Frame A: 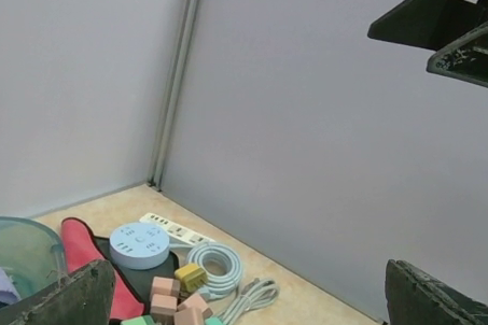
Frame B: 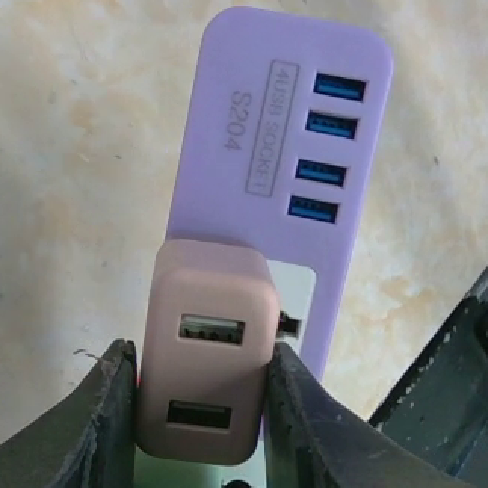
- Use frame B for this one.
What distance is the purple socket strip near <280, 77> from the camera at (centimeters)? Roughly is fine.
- The distance from the camera to the purple socket strip near <280, 77> comes out to 16 cm.
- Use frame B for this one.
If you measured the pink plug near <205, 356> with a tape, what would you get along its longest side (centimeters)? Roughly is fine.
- The real-world length of the pink plug near <205, 356> comes to approximately 4 cm.
